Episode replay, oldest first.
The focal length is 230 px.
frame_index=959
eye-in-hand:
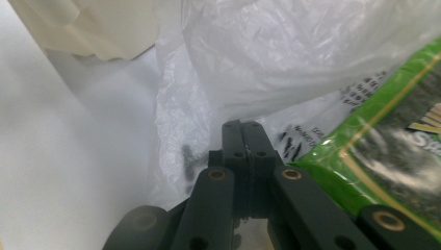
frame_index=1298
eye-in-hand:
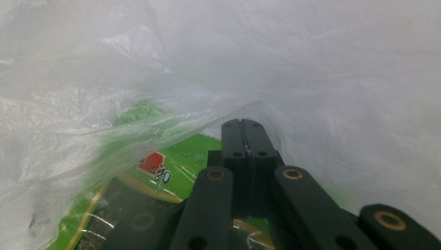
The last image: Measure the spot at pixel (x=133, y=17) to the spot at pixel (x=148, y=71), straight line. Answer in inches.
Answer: about 1.9 inches
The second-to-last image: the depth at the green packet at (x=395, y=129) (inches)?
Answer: about 4.5 inches
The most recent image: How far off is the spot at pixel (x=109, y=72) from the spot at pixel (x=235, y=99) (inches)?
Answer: about 4.0 inches
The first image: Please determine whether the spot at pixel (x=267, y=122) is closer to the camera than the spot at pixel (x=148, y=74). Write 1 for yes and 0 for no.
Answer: 1
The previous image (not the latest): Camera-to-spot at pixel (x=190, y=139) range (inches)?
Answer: about 5.0 inches
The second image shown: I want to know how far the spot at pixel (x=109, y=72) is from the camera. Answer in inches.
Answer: about 6.8 inches
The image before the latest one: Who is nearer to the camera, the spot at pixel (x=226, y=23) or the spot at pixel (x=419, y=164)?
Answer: the spot at pixel (x=419, y=164)
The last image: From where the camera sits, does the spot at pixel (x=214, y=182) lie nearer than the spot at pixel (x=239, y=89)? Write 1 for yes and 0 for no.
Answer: 1
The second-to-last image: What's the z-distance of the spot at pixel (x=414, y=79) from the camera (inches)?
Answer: about 4.8 inches
